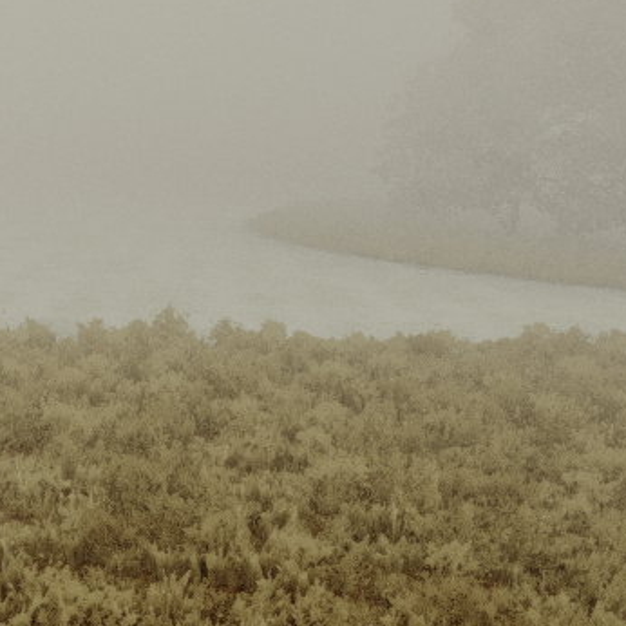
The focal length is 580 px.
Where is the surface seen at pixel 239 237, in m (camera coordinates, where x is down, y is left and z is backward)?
(-3.59, 3.74, -28.84)

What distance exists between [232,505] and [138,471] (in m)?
1.01

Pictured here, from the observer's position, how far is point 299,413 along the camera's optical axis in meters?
7.80

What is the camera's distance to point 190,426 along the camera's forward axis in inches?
283

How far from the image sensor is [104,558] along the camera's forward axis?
4686mm

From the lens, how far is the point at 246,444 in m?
7.15

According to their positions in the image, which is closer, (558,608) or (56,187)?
(558,608)

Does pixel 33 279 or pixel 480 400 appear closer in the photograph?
pixel 480 400

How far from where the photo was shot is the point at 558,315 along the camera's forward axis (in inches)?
770

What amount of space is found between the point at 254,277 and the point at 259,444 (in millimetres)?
13990

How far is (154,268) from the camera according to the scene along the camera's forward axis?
20.1 meters

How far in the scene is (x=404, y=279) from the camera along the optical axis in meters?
22.6

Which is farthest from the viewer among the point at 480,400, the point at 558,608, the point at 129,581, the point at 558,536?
the point at 480,400

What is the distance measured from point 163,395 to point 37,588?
360cm

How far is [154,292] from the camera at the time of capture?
16865 mm

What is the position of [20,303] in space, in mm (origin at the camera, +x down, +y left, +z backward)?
(-275, 7504, -13984)

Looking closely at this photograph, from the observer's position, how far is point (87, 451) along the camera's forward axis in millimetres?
6182

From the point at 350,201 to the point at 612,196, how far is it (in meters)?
28.3

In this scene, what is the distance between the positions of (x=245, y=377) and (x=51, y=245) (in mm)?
17232

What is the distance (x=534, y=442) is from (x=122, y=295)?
11535 millimetres

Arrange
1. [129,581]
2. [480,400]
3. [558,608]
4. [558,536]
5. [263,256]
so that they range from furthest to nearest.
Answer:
[263,256] → [480,400] → [558,536] → [558,608] → [129,581]

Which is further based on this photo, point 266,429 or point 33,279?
point 33,279
